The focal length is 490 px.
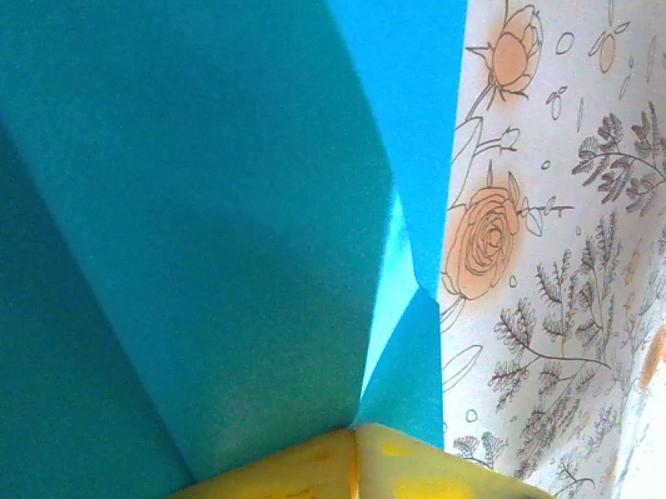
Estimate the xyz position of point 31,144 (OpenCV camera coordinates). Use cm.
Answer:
(-3.1, -1.1, 5.1)

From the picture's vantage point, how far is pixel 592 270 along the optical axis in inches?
6.35

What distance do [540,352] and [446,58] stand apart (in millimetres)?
101

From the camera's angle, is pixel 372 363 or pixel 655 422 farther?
pixel 655 422

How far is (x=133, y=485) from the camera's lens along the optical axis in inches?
2.62

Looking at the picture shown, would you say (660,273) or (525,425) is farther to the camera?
(660,273)

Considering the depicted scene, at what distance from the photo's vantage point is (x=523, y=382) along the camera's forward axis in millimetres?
145

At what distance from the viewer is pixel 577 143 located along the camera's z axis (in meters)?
0.129

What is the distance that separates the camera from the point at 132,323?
0.202 feet

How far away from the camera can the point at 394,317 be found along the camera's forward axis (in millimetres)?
92

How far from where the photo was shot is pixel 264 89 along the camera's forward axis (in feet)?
0.213

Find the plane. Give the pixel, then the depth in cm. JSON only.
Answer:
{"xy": [214, 220], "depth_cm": 6.5}

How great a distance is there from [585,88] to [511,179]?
38 millimetres

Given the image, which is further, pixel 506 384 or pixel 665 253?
pixel 665 253

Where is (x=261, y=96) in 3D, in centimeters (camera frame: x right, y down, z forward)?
(-0.9, -2.0, 6.5)

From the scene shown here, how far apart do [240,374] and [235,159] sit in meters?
0.032

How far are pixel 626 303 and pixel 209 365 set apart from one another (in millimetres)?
192

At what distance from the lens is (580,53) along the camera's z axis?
0.118 meters
